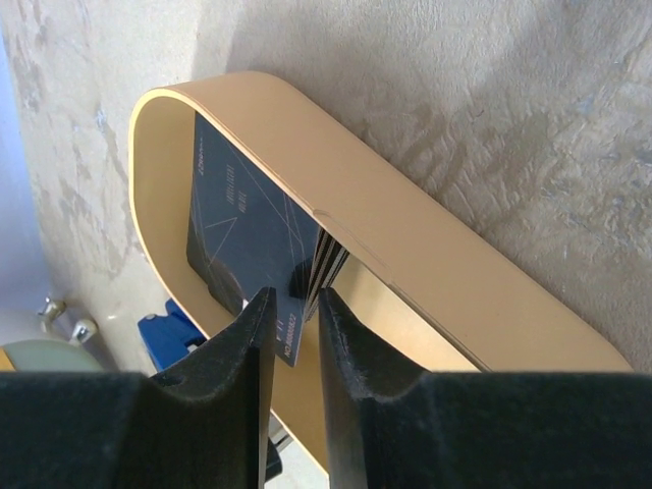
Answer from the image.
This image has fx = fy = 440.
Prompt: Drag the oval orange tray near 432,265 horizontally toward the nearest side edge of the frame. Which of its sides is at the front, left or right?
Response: right

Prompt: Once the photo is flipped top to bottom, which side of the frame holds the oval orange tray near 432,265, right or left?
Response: right

